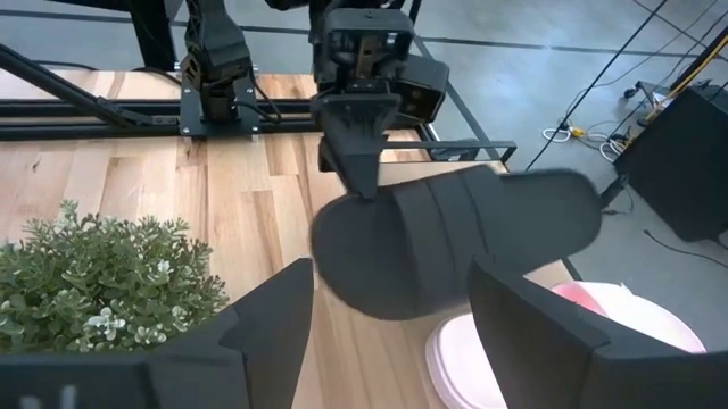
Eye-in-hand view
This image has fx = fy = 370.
If I'm looking through this camera, how far away is the surface at (50, 340)?
[A] 102 mm [B] 221 mm [C] 151 mm [D] 325 mm
B
Could you estimate how far the surface at (424, 355) is from the camera?
[A] 263 mm [B] 453 mm [C] 1346 mm [D] 781 mm
B
Depth to the surface at (427, 227), please.
[A] 481 mm [B] 266 mm
B
From where the camera stands, is the surface at (412, 326) or the surface at (597, 280) closer?
[A] the surface at (412, 326) [B] the surface at (597, 280)
A
At what distance from the camera does the surface at (567, 359) appear?
[A] 93 mm [B] 64 mm
B
